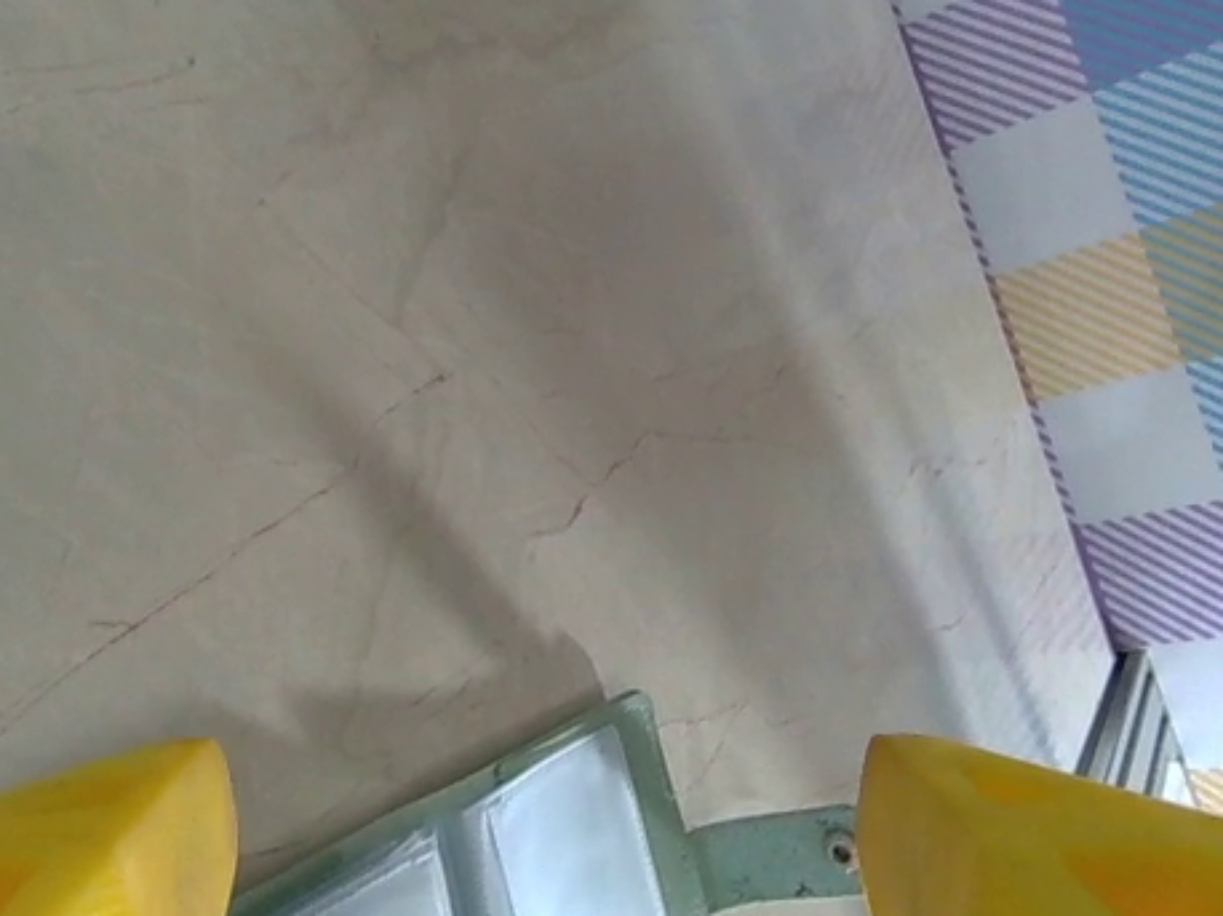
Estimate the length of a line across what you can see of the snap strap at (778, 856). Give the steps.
True size ≈ 2.1 cm
Edge pixels: (773, 815), (783, 897)
Size in pixels = sqrt((783 - 773)^2 + (897 - 815)^2) = 83 px
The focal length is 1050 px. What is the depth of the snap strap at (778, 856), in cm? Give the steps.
Depth = focal length * true size / size in pixels = 1050 * 2.1 / 83 = 26.6 cm
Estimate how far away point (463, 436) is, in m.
0.251
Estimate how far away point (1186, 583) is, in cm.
66.8
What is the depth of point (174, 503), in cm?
18.9
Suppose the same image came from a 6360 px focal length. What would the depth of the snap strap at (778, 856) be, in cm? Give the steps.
Depth = focal length * true size / size in pixels = 6360 * 2.1 / 83 = 160.9 cm
